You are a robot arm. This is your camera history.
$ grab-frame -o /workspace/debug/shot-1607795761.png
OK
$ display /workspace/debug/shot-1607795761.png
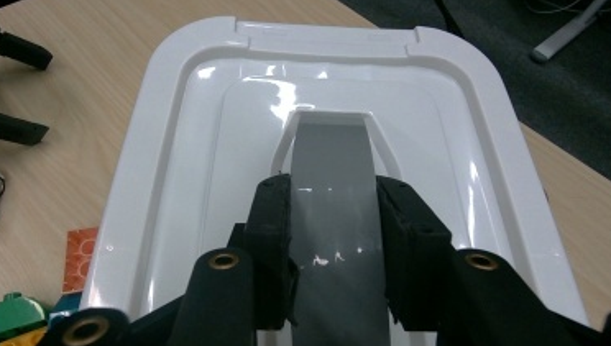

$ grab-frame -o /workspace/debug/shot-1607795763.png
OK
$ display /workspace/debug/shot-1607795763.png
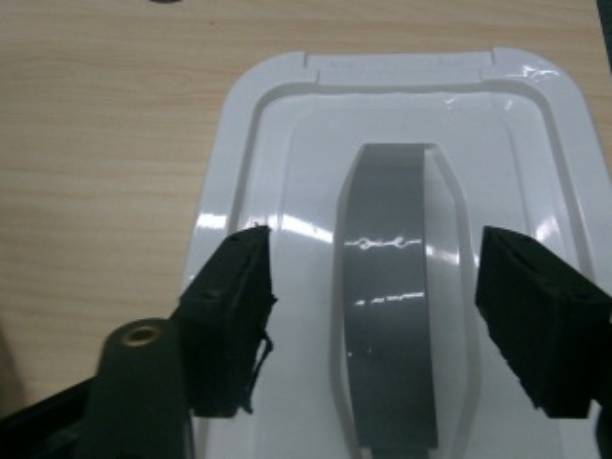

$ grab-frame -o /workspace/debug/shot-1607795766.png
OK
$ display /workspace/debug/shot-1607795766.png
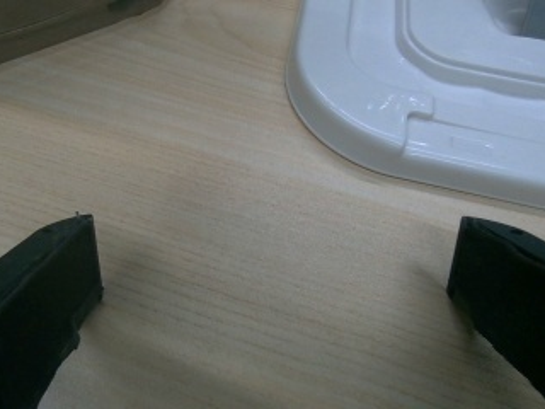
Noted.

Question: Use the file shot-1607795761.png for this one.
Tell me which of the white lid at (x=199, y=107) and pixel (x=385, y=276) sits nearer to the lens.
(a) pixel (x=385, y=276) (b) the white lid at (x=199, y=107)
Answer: a

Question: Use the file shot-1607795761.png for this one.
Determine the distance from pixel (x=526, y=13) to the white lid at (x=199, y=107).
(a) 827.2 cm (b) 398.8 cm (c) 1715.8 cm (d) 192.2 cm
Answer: d

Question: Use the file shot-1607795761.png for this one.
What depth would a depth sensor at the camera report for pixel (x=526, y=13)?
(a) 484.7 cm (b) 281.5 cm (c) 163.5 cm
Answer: c

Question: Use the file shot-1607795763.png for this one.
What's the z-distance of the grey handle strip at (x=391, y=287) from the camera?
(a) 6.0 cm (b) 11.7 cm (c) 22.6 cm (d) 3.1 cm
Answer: b

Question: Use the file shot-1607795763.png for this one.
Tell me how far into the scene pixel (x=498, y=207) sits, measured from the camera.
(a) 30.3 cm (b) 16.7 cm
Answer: b

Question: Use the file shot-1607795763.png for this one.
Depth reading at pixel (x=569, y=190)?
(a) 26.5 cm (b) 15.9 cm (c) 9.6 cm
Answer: b

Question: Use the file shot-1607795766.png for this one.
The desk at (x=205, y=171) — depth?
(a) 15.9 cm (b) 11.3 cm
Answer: b

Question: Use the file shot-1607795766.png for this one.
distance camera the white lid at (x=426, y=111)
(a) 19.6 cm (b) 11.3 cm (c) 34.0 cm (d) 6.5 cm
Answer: b

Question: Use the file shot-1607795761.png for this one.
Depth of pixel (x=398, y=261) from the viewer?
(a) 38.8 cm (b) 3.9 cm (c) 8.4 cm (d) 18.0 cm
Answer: c

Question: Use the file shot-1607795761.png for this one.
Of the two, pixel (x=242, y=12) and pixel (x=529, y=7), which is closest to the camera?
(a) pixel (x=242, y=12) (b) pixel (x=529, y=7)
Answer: a

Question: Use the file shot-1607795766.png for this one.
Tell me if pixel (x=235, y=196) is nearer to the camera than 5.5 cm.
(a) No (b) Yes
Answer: a

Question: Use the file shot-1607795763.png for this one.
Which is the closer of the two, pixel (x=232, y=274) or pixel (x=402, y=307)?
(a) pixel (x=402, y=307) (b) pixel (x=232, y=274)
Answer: b

